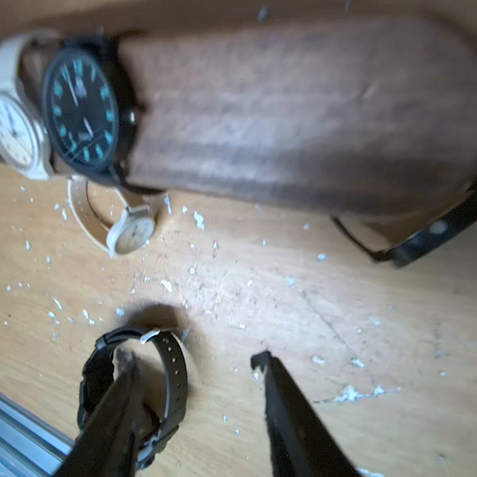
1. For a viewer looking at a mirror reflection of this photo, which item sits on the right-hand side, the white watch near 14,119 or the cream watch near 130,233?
the white watch
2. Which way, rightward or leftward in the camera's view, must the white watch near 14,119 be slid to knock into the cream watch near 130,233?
rightward
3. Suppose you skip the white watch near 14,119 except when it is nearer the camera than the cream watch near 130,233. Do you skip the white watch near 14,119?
no
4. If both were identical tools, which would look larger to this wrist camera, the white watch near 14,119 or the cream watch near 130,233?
the white watch
